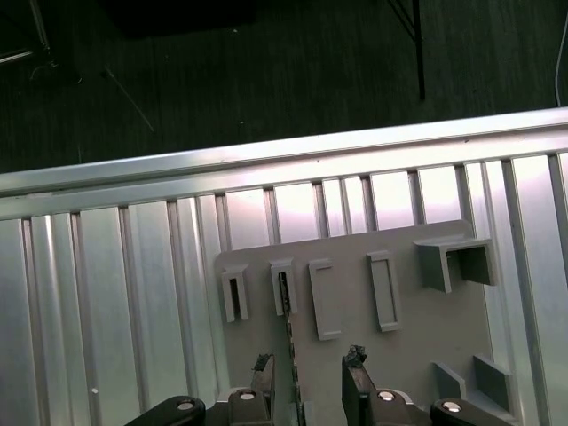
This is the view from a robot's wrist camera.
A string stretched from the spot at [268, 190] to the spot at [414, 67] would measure 1089 mm.
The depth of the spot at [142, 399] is 279 mm.
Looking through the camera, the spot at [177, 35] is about 1139 mm away.
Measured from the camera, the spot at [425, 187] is 290 mm away.
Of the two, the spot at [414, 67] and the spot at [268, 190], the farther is the spot at [414, 67].
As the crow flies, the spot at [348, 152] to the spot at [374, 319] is 136 mm.
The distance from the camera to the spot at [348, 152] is 291 mm.
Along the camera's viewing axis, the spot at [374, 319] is 276 mm out.
